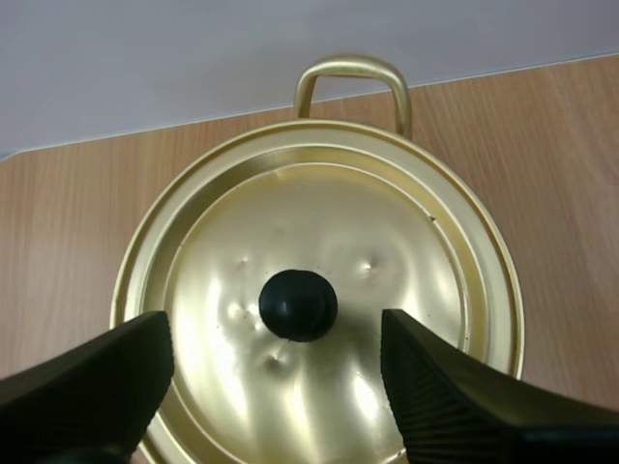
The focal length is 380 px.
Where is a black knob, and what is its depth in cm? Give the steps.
Pixel: (299, 304)
Opposite edges: (258, 305), (337, 305)
Apparent size = 337 - 258 = 79 px
Real size ≈ 3.0 cm
Distance from the camera = focal length × real size / apparent size = 380 × 3.0 / 79 = 14.4 cm
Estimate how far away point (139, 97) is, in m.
0.23
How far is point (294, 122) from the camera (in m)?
0.17
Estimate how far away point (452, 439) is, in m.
0.07
